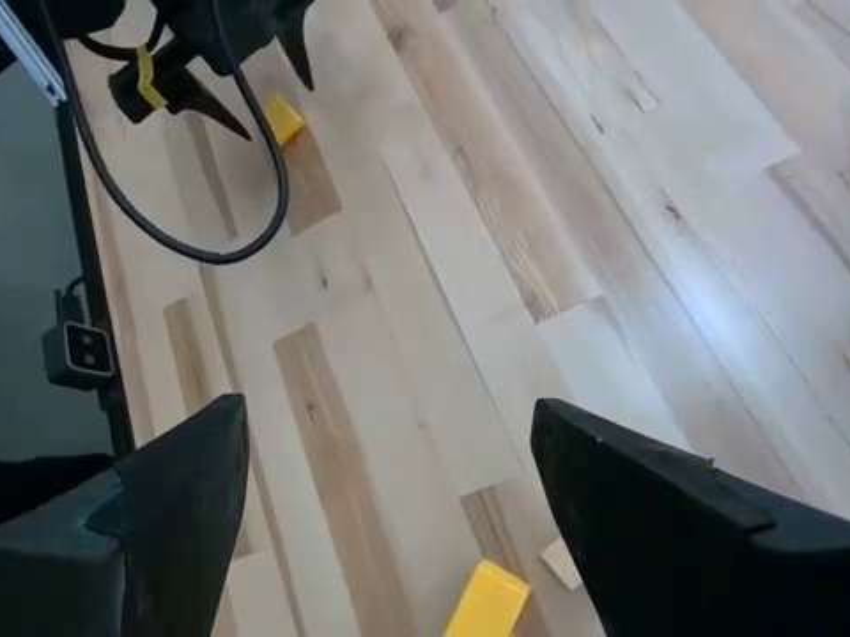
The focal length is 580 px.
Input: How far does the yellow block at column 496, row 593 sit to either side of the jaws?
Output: right: 0.073 m
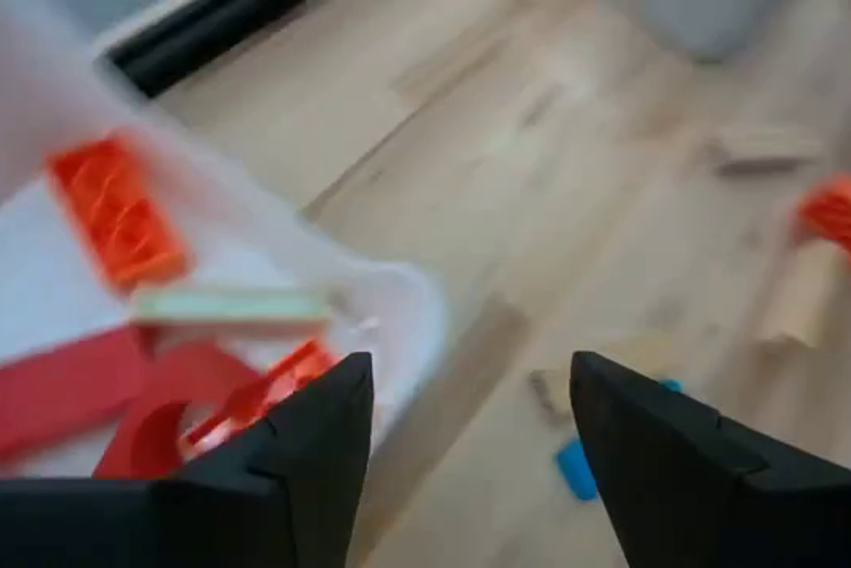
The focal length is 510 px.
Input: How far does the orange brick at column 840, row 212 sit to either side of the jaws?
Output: right: 0.255 m
